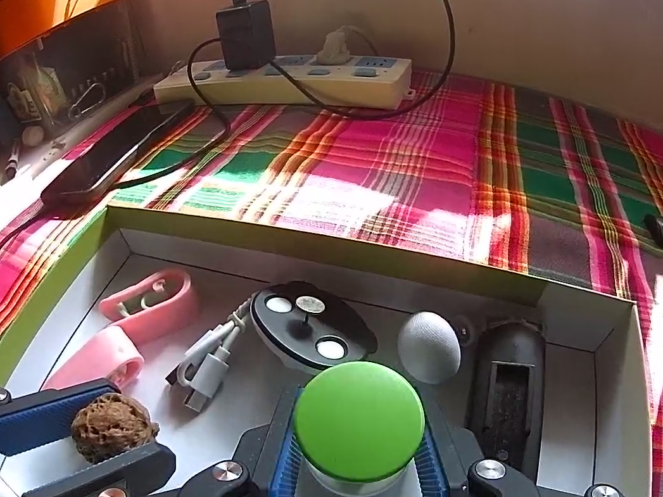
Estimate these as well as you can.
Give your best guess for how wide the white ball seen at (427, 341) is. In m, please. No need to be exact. 0.02 m
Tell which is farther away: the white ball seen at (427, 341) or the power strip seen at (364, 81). the power strip
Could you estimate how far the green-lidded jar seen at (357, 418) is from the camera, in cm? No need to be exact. 9 cm
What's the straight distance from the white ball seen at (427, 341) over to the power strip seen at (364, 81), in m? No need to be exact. 0.24 m
